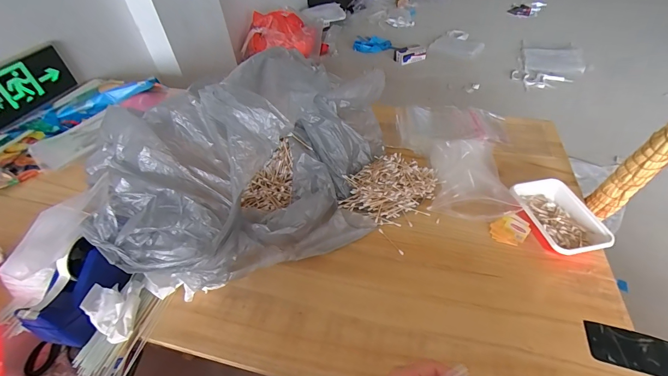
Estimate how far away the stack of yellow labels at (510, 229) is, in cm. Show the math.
Opposite edges: (489, 229), (531, 229)
True size: about 8.2 cm
Apparent size = 531 - 489 = 42 px
Focal length: about 320 px
Distance = focal length * true size / apparent size = 320 * 8.2 / 42 = 62.5 cm
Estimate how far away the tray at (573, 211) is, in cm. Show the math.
Opposite edges: (510, 188), (613, 244)
True size: about 23.3 cm
Apparent size = sqrt((613 - 510)^2 + (244 - 188)^2) = 117 px
Distance = focal length * true size / apparent size = 320 * 23.3 / 117 = 63.7 cm
